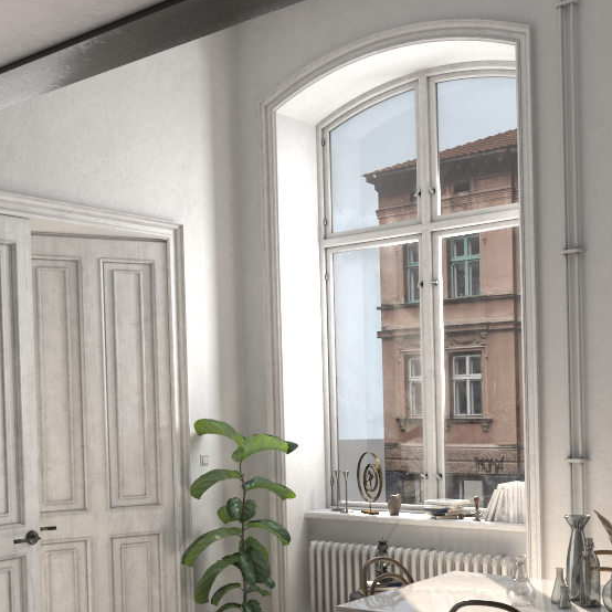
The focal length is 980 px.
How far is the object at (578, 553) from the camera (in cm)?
448.1
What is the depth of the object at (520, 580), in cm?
440.4
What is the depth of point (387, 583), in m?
6.062
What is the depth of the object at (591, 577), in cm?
433.3
